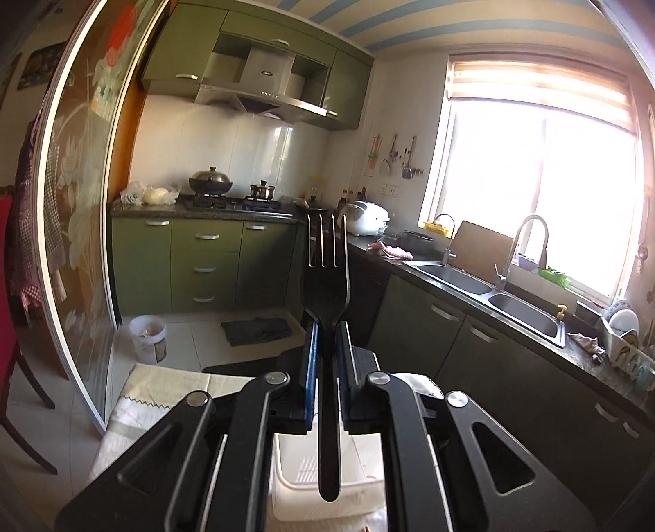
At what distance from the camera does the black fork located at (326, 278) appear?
13.1 cm.
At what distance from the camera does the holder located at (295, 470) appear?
24.7 cm.
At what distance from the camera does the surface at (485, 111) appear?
118.7 cm.
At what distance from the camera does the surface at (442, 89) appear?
131.7 cm.
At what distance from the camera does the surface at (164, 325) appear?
120.8 cm.
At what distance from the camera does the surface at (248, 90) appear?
130.3 cm.
